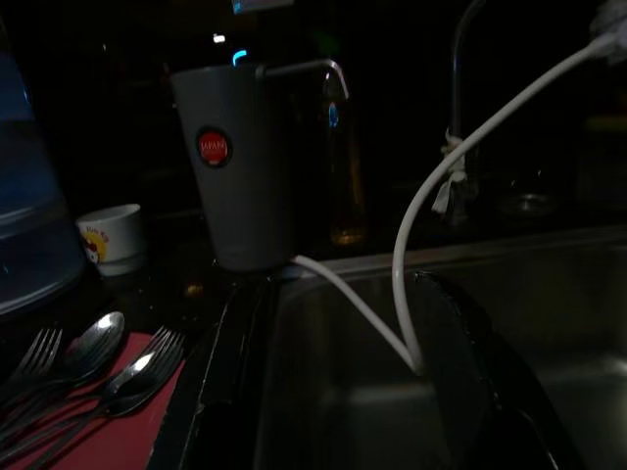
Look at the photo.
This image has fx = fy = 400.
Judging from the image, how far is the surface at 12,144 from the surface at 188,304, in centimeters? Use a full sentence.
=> The real-world distance between the surface at 12,144 and the surface at 188,304 is approximately 28.1 centimeters.
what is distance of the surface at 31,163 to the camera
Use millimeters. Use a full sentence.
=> Looking through the camera, the surface at 31,163 is about 510 millimeters away.
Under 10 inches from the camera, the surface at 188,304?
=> No.
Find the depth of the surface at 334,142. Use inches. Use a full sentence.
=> The surface at 334,142 has a depth from the camera of 20.1 inches.
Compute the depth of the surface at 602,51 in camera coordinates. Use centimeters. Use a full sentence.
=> Looking through the camera, the surface at 602,51 is about 39.7 centimeters away.
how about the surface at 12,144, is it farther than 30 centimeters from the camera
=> Yes.
